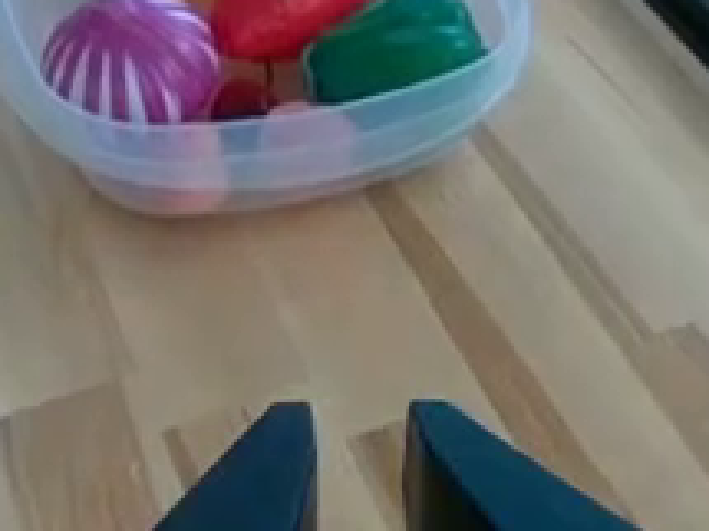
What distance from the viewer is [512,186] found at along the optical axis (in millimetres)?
359

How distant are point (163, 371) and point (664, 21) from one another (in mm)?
232

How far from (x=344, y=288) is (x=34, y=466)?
106 mm

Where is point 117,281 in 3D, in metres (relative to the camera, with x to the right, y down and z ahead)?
(-0.074, 0.005, 0.328)

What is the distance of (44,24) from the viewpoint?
0.39 metres

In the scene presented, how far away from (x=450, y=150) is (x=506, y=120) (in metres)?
0.03

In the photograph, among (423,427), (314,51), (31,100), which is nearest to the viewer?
(423,427)

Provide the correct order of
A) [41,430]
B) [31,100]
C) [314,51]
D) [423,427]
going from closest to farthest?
1. [423,427]
2. [41,430]
3. [31,100]
4. [314,51]

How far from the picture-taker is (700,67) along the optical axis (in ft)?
1.30

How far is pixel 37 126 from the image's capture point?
326mm

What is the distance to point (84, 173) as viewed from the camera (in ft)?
1.16

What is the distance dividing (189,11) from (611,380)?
0.18 meters

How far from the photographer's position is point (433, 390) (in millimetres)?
312

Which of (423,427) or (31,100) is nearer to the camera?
(423,427)

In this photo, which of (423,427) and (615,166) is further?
(615,166)

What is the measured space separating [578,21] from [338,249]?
0.465 ft

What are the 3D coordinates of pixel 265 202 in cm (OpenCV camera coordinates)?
(-2.9, -2.0, 34.0)

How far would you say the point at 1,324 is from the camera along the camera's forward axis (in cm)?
31.6

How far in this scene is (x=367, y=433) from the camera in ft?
0.99

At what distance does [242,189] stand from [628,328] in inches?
4.84

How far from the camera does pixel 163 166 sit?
0.32 m

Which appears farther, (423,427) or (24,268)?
(24,268)

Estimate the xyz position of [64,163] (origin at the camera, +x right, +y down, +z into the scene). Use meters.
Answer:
(-0.098, -0.034, 0.355)
